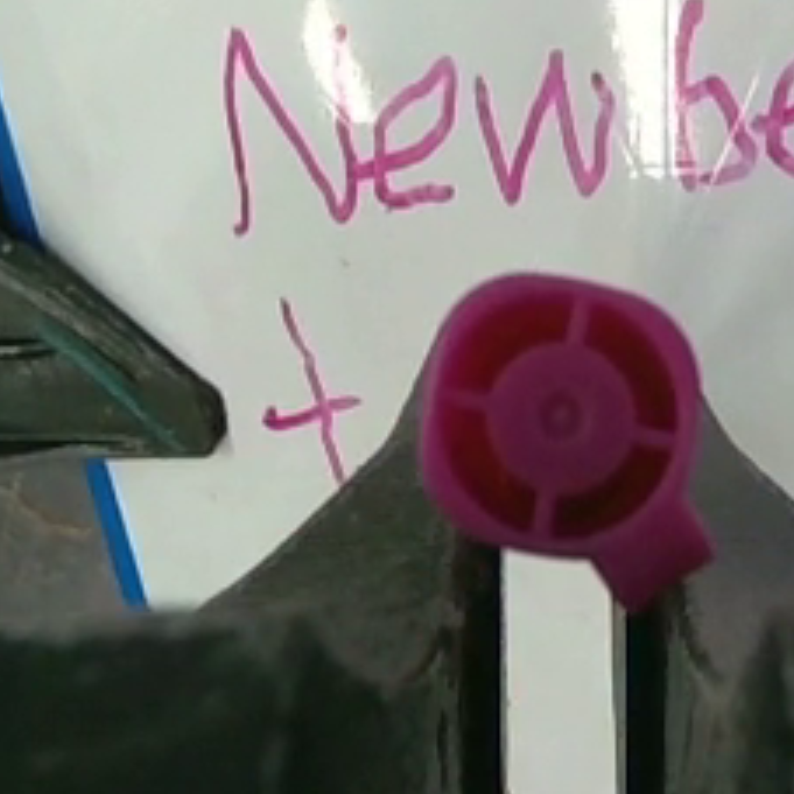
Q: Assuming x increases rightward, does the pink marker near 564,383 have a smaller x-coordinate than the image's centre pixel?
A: No.
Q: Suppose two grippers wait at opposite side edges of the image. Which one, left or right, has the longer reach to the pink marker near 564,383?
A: Left.
